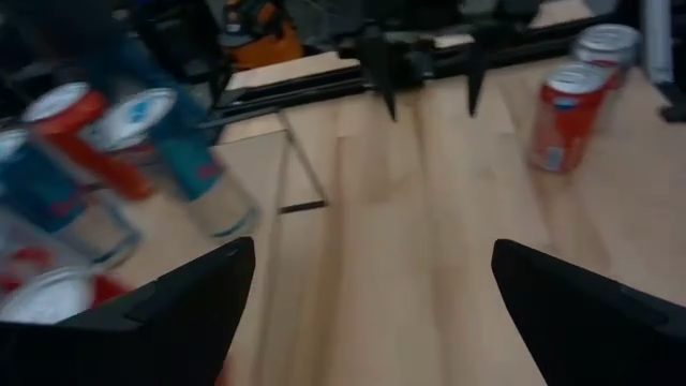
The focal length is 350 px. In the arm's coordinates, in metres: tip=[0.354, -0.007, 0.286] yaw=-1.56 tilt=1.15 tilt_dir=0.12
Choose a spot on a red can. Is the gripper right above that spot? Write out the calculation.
Red can: at (563, 118)
Going straight down, the gripper lands: below the image
Offset right in the image ≈ 0.193 m
Offset up in the image ≈ 0.264 m
Image right, in the arm's axes = (cos(yaw), sin(yaw)) = (cos(-1.56), sin(-1.56)) = (0.011, -1.000)
Image up, in the arm's axes = (-sin(yaw), cos(yaw)) = (1.000, 0.011)
Move = offset right · image right + offset up · image up = 0.193 · (0.011, -1.000) + 0.264 · (1.000, 0.011) = (0.266, -0.190) m
Target = tip + move = (0.354, -0.007) + (0.266, -0.190) = (0.620, -0.197) m
Length of the move = √(0.266² + (-0.190)²) = 0.327 m
Lined up (within 0.02 m)? 0.327 ≥ 0.02, so no
